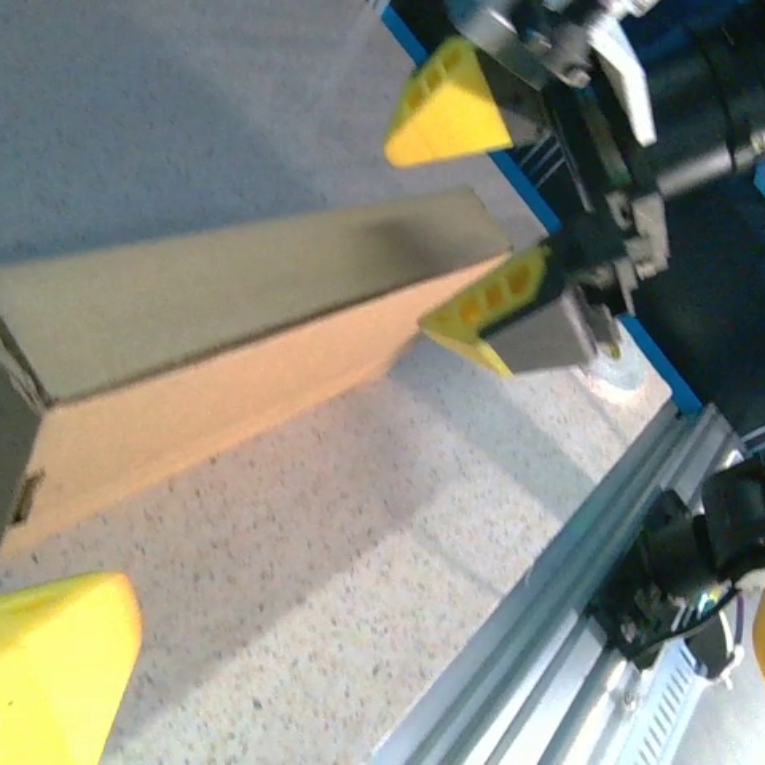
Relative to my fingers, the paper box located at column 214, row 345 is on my left.
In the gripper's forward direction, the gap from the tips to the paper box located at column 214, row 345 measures 5 inches.
